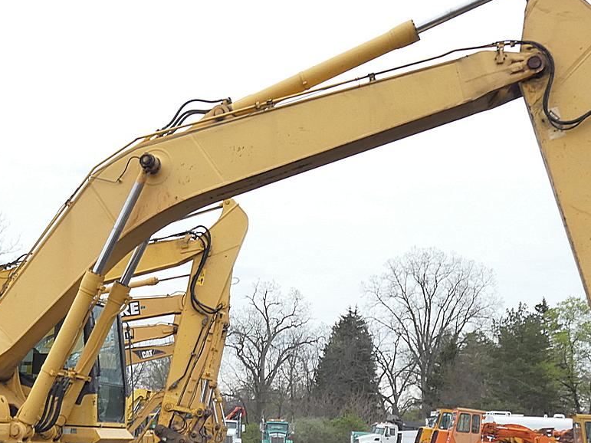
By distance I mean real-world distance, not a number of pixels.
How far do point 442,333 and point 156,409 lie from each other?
5254cm

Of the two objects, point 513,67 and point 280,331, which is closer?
point 513,67

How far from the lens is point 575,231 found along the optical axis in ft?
23.9

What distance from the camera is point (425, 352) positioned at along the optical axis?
6943cm

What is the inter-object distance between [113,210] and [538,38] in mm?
4020

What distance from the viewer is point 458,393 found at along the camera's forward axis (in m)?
64.8

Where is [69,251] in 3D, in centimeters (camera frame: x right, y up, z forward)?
(-220, -28, 853)

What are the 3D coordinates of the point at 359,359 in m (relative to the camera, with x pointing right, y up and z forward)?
(5.52, -11.97, 77.16)

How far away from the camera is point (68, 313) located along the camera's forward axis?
27.6ft

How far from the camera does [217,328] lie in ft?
61.2

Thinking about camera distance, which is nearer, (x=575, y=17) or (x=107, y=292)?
(x=575, y=17)

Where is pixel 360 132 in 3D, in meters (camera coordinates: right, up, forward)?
(0.55, 0.75, 7.89)

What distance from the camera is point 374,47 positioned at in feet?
26.3

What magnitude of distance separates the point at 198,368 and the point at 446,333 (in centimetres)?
5339

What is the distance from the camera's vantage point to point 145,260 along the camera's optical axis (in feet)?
55.2

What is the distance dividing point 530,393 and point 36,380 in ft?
179

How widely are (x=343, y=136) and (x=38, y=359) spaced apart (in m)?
4.06

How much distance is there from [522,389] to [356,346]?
21131mm

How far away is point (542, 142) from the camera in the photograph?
24.9 ft

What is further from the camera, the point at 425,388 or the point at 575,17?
the point at 425,388

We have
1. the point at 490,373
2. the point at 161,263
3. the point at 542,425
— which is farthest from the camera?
the point at 490,373

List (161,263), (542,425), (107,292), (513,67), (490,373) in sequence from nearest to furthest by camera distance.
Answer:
1. (513,67)
2. (107,292)
3. (161,263)
4. (542,425)
5. (490,373)

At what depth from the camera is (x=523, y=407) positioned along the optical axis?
59073 mm
